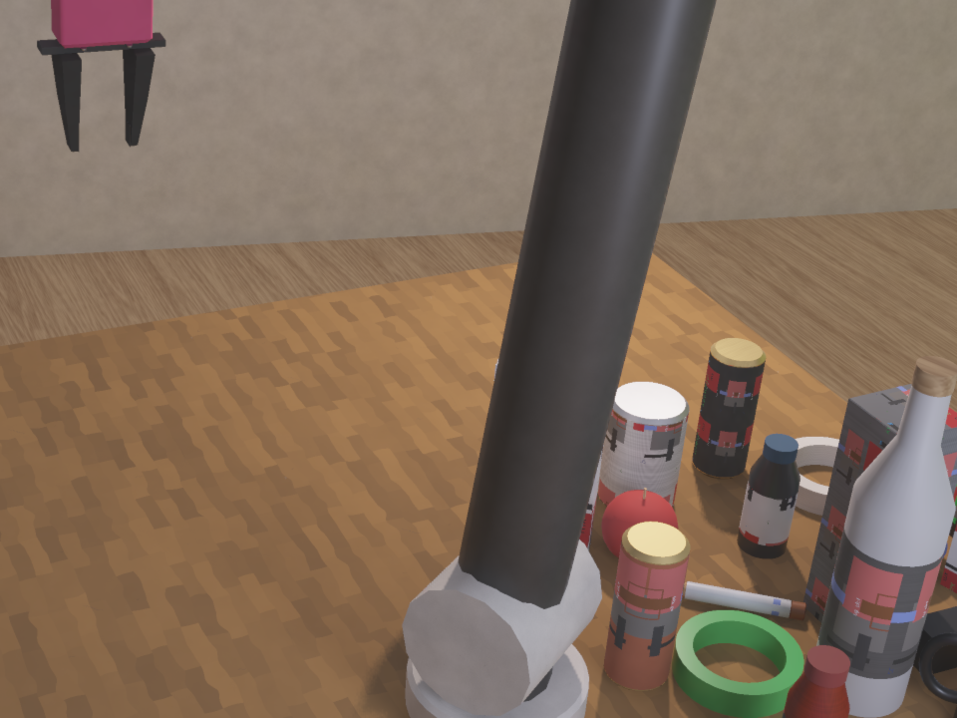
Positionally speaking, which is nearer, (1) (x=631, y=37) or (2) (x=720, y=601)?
(1) (x=631, y=37)

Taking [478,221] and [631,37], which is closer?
[631,37]

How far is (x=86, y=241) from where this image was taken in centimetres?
373.7

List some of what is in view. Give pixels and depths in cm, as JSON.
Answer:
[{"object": "bottle", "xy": [770, 499], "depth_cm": 134.4}]

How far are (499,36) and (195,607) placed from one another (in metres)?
2.708

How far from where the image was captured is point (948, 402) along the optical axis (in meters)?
1.090

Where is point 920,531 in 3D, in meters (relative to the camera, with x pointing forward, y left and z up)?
(1.111, -0.325, -0.127)

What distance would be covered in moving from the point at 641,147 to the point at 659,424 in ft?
1.670

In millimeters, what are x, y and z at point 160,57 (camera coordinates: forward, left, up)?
(3558, 748, 710)

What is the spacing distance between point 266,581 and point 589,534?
0.285 m

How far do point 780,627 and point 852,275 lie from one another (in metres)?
2.825

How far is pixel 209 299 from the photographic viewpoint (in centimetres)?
358.3

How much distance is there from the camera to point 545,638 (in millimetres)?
1088

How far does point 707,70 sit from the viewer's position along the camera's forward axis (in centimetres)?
395.6

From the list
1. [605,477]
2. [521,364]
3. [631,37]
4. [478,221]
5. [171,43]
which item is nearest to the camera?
[631,37]

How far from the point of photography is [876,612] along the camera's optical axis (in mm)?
1151

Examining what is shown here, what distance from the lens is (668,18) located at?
84.9cm

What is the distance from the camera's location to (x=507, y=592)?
3.538 ft
